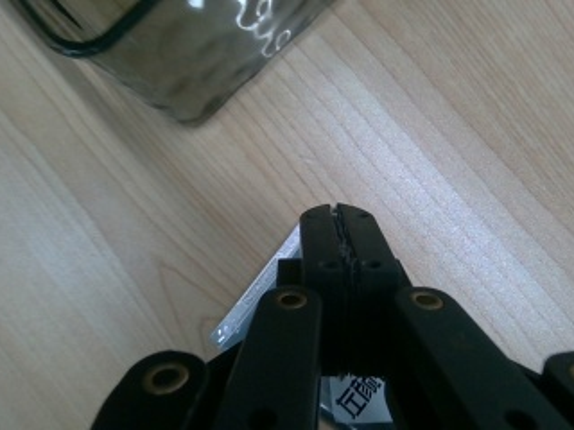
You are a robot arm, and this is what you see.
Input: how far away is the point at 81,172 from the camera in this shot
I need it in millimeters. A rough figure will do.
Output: 167 millimeters
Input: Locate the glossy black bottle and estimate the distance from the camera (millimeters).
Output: not in view
